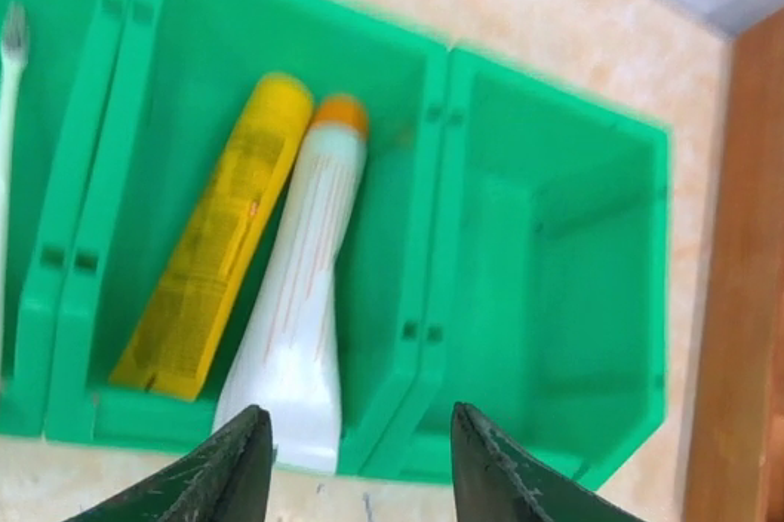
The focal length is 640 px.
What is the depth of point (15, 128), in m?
0.262
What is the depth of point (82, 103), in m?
0.207
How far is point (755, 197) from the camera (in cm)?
39.5
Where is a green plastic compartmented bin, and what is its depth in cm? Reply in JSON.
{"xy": [501, 286], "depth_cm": 34.5}
